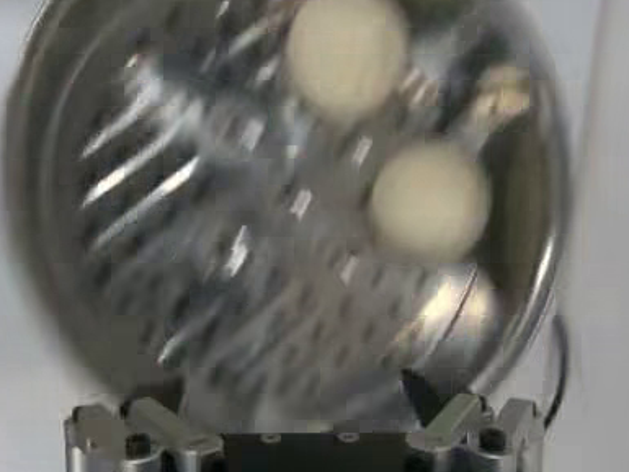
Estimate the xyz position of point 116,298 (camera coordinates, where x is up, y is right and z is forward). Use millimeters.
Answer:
(-36, -115, 302)

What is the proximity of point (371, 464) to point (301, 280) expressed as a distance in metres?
0.182

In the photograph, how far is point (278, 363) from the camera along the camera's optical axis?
0.320 meters

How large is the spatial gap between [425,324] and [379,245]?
0.055 m

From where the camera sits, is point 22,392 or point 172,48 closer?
point 172,48

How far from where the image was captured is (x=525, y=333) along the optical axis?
288mm

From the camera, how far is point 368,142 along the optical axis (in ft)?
1.077

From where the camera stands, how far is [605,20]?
1.820 ft

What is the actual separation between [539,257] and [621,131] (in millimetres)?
328

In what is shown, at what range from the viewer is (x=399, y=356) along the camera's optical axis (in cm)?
32.9

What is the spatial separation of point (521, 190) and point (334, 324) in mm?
130

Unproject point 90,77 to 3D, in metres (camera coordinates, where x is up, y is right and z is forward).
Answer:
(0.087, -0.123, 0.289)

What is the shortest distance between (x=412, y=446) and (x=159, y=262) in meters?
0.202

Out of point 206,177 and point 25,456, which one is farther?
point 25,456

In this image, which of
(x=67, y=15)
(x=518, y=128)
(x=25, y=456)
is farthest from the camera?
(x=25, y=456)

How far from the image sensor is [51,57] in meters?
0.254

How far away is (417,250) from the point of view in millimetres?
321

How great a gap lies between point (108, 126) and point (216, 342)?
0.139m

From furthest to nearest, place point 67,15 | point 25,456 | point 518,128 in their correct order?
point 25,456
point 518,128
point 67,15

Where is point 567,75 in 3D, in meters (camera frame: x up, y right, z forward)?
(0.154, 0.243, 0.545)

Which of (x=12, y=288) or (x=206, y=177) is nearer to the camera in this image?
(x=206, y=177)

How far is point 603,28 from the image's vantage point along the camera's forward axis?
0.554 metres

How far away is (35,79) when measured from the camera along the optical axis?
0.243 meters
